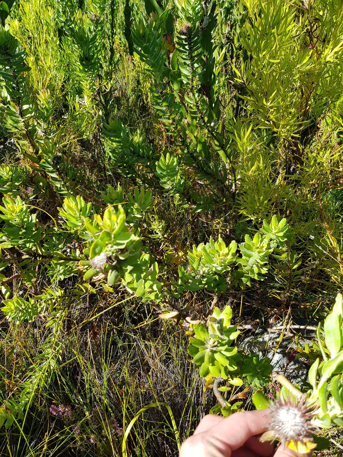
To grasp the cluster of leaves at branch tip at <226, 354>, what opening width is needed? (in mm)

About 57 millimetres, judging by the image.

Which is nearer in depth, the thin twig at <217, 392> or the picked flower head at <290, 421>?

The picked flower head is in front.

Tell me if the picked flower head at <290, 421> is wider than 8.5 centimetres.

no

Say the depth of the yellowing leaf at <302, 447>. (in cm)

Roughly 29.7 centimetres.

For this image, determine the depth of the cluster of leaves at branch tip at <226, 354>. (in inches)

I'd say 14.3 inches.

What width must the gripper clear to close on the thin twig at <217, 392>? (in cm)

0.8 centimetres wide.

